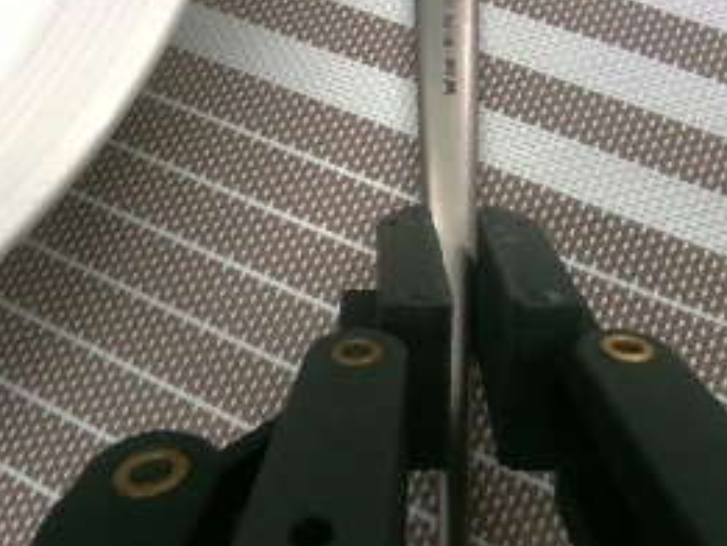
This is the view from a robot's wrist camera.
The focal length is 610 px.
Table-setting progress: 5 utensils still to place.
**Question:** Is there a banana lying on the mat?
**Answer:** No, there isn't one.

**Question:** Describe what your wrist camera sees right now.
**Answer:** My dark gripper jaws are on either side of a slim, shiny metal utensil with small dark markings near the top. Beneath it is a woven brown and white striped mat, and the edge of a white plate shows in the upper left.

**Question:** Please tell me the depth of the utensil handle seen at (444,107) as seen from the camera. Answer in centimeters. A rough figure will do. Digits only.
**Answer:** 11

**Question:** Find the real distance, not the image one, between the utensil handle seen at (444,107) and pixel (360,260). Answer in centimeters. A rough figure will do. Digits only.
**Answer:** 3

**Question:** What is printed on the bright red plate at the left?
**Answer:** The plate is white, not red.

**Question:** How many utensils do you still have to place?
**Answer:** I still have 5 utensils to place.

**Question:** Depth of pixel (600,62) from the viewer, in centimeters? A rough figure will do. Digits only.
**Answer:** 12

